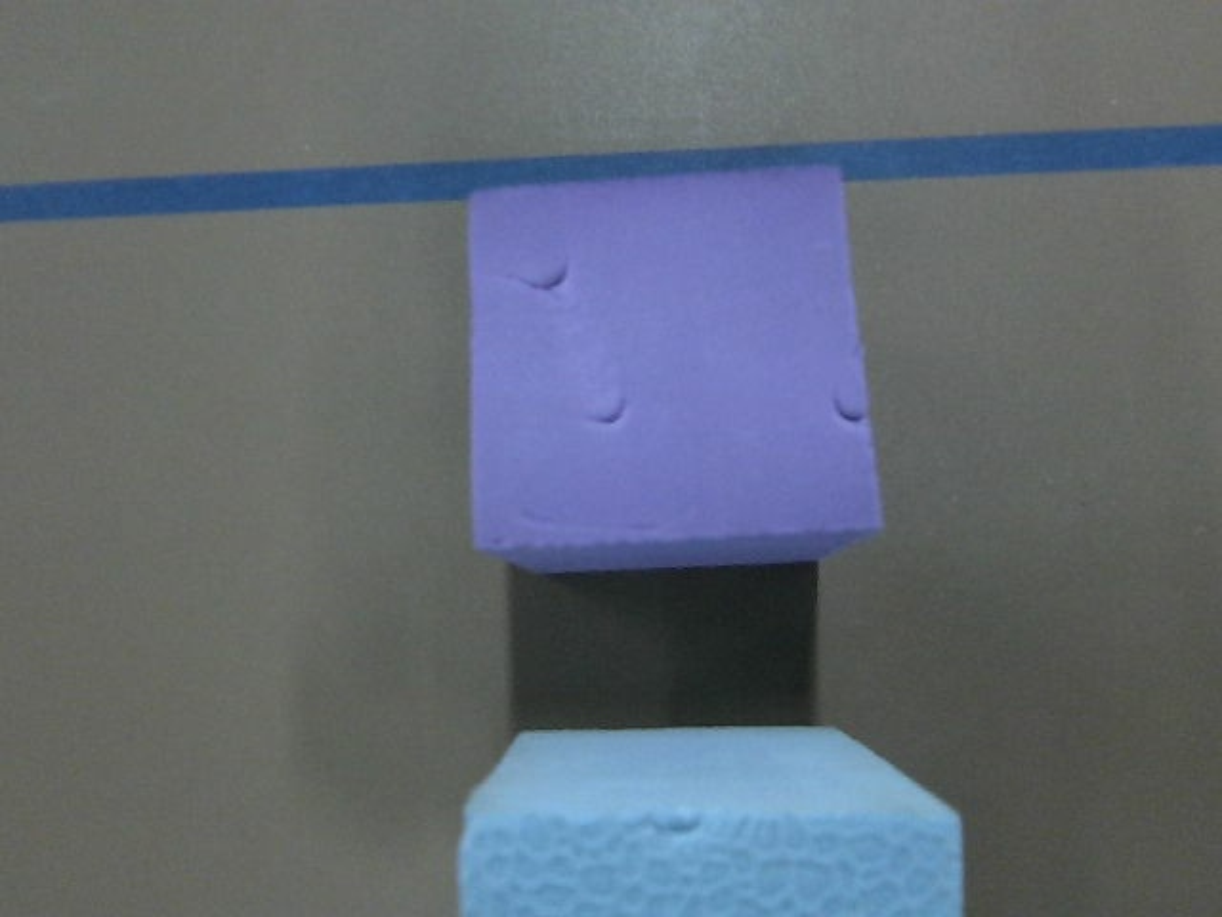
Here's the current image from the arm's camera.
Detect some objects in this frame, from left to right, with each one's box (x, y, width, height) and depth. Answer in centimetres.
1. light blue foam block: [458, 728, 504, 189]; 11.7 cm
2. purple foam cube: [470, 168, 412, 403]; 14.5 cm

